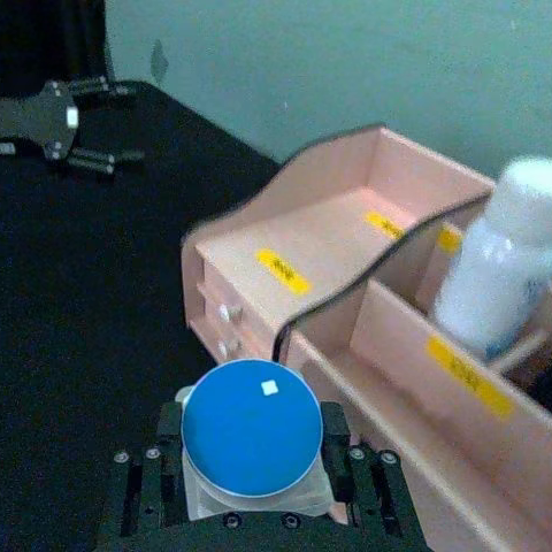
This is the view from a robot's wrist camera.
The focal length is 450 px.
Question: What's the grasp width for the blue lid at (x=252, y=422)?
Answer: Around 5 cm, I'd say.

